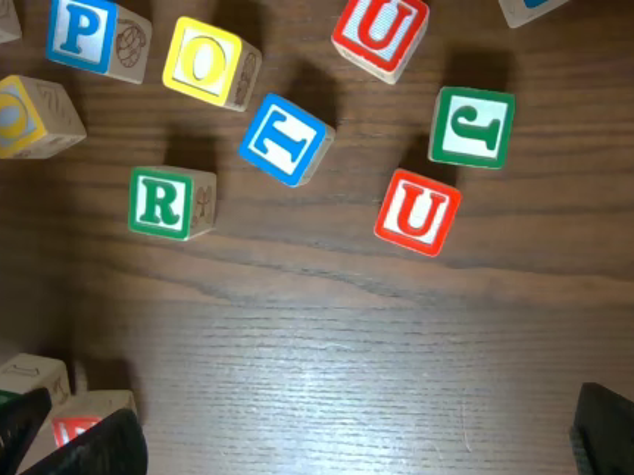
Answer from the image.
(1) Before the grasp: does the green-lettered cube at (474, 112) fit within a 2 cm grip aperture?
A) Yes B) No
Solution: B
